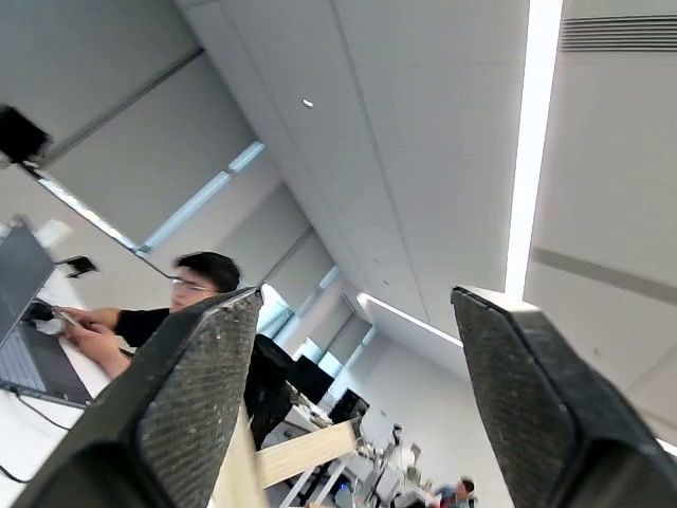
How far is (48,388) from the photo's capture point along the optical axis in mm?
648

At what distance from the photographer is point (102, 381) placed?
84.7 cm

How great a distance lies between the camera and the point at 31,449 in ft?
1.631

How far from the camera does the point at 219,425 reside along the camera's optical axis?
2.90 inches

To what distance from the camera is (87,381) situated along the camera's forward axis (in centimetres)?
79.2

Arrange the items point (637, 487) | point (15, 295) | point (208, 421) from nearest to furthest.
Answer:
1. point (637, 487)
2. point (208, 421)
3. point (15, 295)

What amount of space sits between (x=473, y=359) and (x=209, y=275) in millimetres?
1110

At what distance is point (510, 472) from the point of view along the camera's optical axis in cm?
6.9

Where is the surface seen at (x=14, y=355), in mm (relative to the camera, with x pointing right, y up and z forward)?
(-698, -167, 660)

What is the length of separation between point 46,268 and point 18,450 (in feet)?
1.001

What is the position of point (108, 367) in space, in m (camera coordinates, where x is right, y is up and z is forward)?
(-0.682, -0.263, 0.911)

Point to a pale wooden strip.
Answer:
[306,449]

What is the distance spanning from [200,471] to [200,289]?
109.3cm

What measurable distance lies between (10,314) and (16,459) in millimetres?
263

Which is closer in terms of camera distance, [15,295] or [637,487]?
[637,487]

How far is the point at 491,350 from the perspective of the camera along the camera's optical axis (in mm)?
73

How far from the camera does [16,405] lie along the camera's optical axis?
1.826 ft
